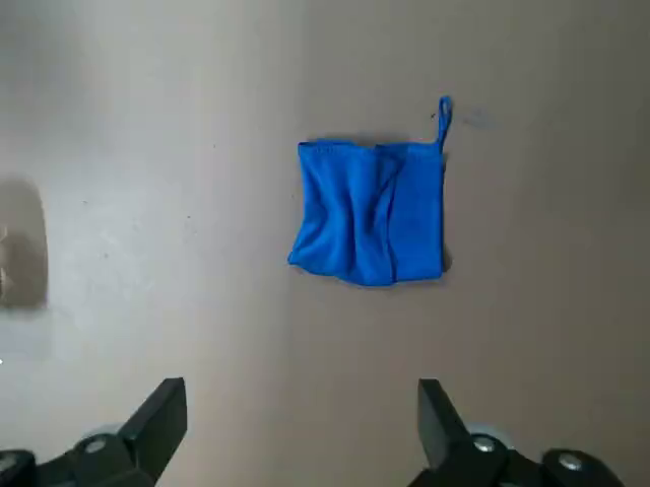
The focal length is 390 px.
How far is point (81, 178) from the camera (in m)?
0.42
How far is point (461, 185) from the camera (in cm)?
40.7
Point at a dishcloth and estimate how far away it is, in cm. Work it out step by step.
Pixel: (370, 210)
Edge pixels: (302, 187), (442, 193)
Apparent size = √((442 − 302)² + (193 − 187)²) = 140 px
Real size ≈ 14.3 cm
Distance = focal length × real size / apparent size = 390 × 14.3 / 140 = 39.8 cm
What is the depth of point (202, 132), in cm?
40.5
